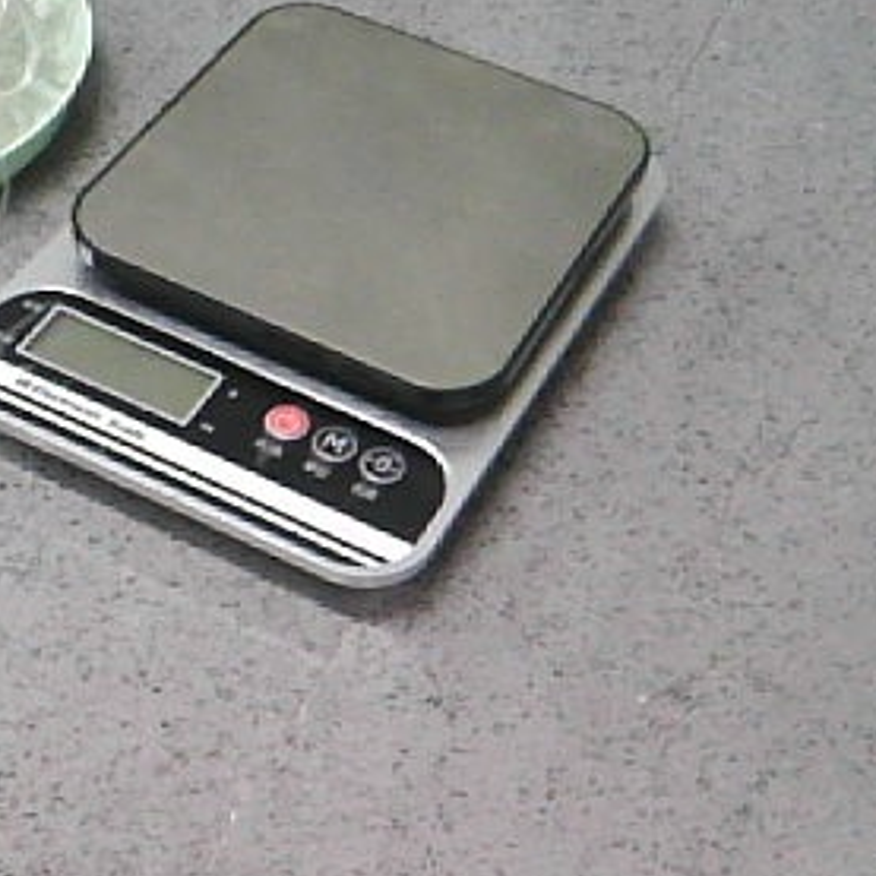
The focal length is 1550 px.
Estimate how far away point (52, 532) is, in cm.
42.0
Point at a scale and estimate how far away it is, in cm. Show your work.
Pixel: (302, 311)
Edge pixels: (123, 149), (525, 412)
Size in the image = sqrt((525 - 123)^2 + (412 - 149)^2) = 480 px
True size ≈ 14.3 cm
Depth = focal length * true size / size in the image = 1550 * 14.3 / 480 = 46.2 cm
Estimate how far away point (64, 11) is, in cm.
53.0
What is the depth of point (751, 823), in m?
0.380
